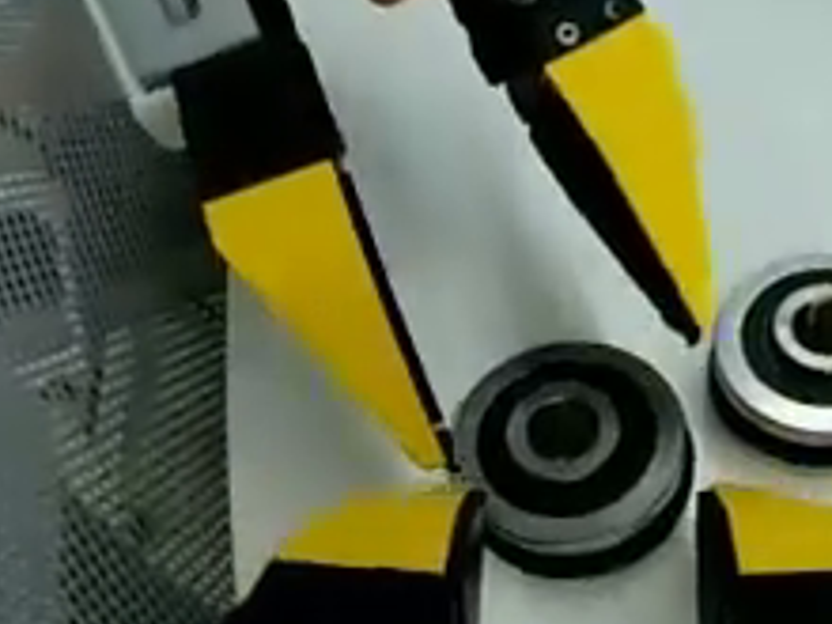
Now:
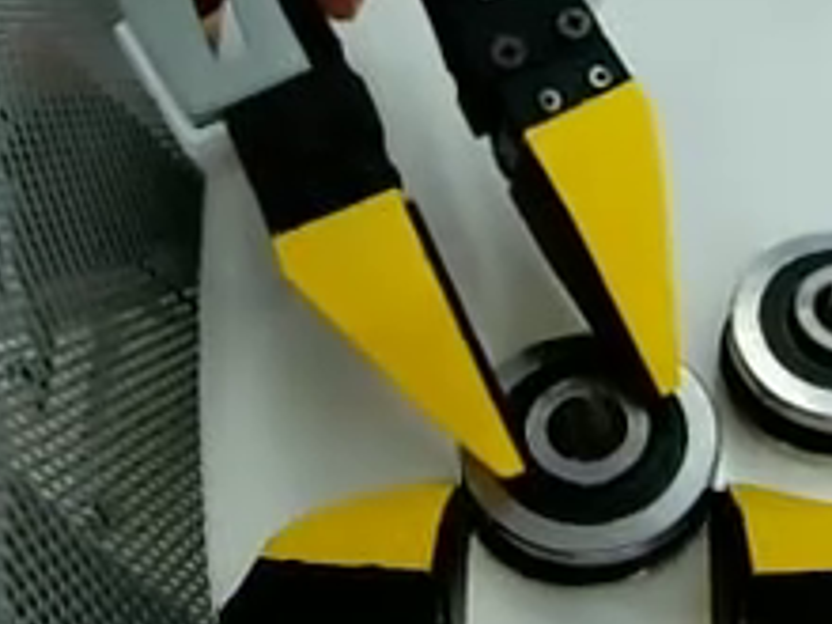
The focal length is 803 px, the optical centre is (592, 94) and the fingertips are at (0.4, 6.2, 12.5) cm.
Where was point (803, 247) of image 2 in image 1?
[784, 268]
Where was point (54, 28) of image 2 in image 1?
[71, 49]
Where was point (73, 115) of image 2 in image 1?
[104, 139]
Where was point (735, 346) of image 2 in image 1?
[718, 366]
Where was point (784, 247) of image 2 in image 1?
[767, 269]
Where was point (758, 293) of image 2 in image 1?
[740, 313]
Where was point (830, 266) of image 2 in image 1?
[809, 286]
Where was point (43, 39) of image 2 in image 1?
[63, 62]
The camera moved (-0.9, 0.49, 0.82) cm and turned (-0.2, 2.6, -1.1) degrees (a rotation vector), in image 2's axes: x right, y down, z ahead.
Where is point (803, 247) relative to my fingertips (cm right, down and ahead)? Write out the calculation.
In image 1: (784, 268)
Lens distortion: small
With the camera's turn undone = (784, 268) rotated by (0.2, -2.6, 1.1) degrees = (742, 267)
Disparity in x = 742 − 803 = -61 px
Pixels from centre = 742 − 592 = 150 px
Depth = (focal length × move right − pixels from centre × move ahead) ÷ disparity = (803 × (-0.9) − 150 × 0.82) ÷ (-61) = (-722.7 − 123) ÷ (-61) = -845.7 ÷ (-61) = 13.9 cm
Right of the camera ≈ 3.8 cm
Down from the camera ≈ 2.8 cm
From the fingertips = (right, down, depth) − fingertips = (3.8, 2.8, 13.9) − (0.4, 6.2, 12.5) = (3.4, -3.4, 1.4) cm
Would closing now pinch that exact spot? no
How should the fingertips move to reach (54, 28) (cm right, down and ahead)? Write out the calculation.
In image 1: (71, 49)
Lens distortion: too large to triangulate
Depth by eye ≈ 19.9 cm
Right of the camera ≈ -15.9 cm
Down from the camera ≈ -2.0 cm
From the fingertips = (right, down, depth) − fingertips = (-15.9, -2.0, 19.9) − (0.4, 6.2, 12.5) = (-16.3, -8.2, 7.4) cm
Would closing now pinch that exact spot? no
